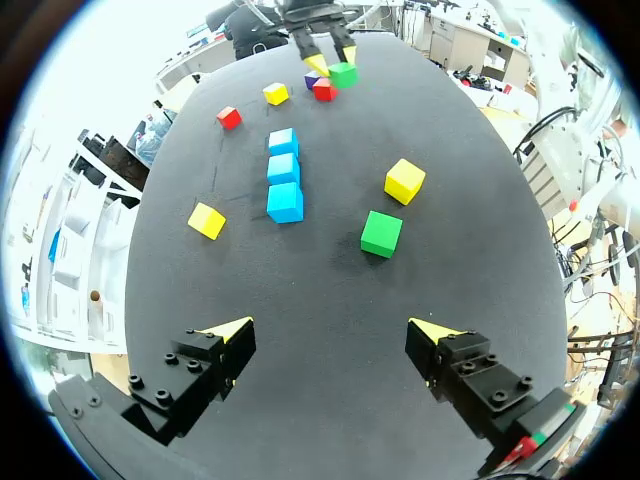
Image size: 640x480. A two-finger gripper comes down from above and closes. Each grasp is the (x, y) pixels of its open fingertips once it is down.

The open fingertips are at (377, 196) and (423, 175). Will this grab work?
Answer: Yes

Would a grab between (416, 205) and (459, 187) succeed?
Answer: No

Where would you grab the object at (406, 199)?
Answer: [[383, 173], [423, 201]]

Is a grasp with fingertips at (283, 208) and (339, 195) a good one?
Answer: No

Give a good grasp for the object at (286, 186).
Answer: [[262, 192], [322, 220]]

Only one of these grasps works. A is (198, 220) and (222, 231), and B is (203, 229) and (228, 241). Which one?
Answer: A

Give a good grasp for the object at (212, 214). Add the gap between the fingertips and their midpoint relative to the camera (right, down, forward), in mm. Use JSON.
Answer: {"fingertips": [[202, 238], [217, 208]], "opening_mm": 43, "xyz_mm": [-150, -27, 232]}

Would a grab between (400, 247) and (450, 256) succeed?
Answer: No

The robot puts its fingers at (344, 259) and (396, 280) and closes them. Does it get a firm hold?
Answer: No

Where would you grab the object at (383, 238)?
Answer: [[354, 231], [405, 246]]

